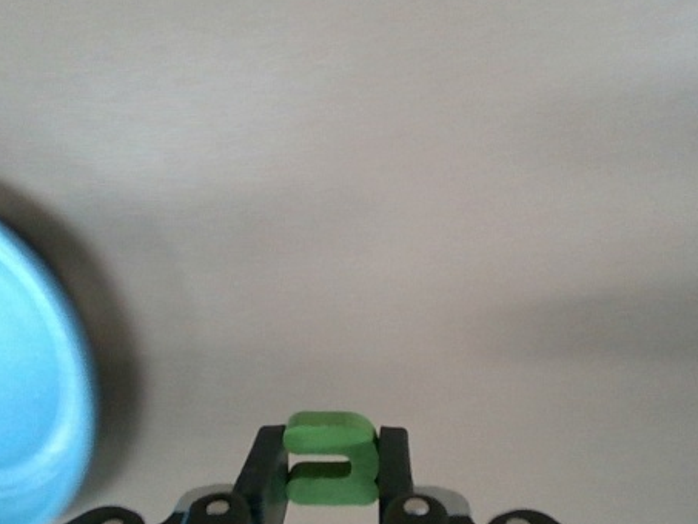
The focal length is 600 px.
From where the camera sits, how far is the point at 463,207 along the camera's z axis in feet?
0.81

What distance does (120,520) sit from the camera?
0.11 m

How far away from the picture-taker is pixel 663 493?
0.26m

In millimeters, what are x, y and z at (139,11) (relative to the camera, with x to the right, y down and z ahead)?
(-90, -108, 257)

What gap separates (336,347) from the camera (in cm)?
27.5

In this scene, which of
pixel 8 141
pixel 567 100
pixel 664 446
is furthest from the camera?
pixel 8 141

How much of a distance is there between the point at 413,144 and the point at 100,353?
7.34 inches

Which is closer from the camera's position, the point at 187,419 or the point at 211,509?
the point at 211,509

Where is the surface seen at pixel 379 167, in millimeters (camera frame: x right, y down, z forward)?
(13, -40, 251)

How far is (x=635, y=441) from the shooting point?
256mm

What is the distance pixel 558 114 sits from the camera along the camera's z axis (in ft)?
0.76

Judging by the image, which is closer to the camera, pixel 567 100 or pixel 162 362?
pixel 567 100

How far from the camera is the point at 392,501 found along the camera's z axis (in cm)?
12.1

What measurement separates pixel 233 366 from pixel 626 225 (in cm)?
18.6

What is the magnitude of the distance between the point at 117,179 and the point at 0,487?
0.610 feet

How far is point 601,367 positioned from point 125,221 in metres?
0.22

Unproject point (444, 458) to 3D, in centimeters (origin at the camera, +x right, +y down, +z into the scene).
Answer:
(4.5, 9.1, 27.7)

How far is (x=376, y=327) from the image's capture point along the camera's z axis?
26.8cm

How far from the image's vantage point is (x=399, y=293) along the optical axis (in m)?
0.26

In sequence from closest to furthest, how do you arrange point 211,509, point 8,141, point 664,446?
point 211,509 < point 664,446 < point 8,141

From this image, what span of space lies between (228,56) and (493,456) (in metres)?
0.21

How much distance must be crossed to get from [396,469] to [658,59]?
0.598ft
